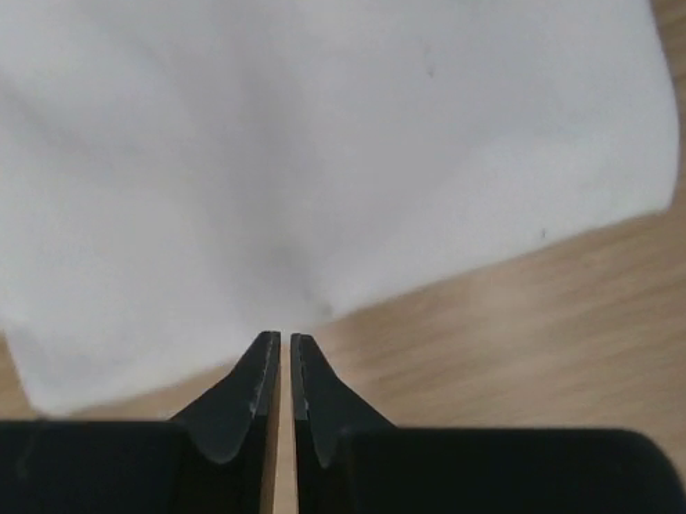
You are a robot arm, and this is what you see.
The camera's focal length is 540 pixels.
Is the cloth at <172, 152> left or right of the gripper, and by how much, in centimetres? 4.5 centimetres to the left
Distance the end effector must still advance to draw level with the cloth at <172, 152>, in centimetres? 9.0 centimetres
